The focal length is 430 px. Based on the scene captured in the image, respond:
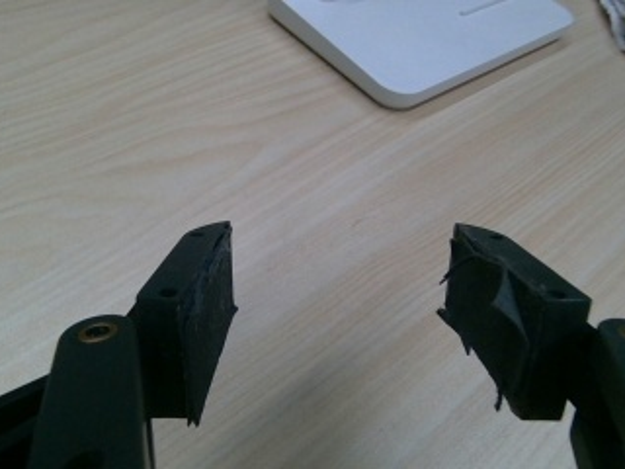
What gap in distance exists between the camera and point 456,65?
0.740ft

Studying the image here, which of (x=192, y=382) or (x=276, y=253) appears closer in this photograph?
(x=192, y=382)

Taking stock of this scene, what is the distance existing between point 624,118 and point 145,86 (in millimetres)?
258

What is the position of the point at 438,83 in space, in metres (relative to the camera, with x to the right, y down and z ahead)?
(0.063, -0.076, 0.214)

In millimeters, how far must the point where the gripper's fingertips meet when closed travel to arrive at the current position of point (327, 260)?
46

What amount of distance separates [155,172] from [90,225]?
3.4 centimetres

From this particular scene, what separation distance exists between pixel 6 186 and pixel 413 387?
169mm

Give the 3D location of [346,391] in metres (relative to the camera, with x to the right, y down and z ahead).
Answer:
(0.011, 0.049, 0.132)

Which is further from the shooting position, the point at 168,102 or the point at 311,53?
the point at 311,53

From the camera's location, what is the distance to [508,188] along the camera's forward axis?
0.634 ft

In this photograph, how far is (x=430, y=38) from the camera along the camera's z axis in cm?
23.8

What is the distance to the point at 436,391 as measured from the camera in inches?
5.32

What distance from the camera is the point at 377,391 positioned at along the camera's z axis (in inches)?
5.24

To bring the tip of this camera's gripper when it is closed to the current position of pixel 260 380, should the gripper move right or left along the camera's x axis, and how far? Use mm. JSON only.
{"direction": "left", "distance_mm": 24}

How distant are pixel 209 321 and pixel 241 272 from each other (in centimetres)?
6.9

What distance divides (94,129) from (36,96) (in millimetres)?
38

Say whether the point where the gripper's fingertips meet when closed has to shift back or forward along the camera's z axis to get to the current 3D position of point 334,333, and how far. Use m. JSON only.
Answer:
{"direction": "forward", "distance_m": 0.029}

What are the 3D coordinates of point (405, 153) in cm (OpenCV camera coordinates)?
(4.3, -3.8, 20.0)

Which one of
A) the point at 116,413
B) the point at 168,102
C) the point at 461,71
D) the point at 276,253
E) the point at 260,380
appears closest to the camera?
the point at 116,413

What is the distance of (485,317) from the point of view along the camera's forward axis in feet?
0.281

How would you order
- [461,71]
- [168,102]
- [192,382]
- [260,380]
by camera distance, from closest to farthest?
1. [192,382]
2. [260,380]
3. [168,102]
4. [461,71]

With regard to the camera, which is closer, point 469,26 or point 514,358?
point 514,358

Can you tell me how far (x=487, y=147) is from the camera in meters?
0.209

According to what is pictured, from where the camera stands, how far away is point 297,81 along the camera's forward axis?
22.3cm

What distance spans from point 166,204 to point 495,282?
0.127m

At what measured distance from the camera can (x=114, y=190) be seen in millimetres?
168

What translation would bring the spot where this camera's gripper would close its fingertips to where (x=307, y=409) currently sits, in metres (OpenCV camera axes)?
(-0.010, 0.045, 0.014)
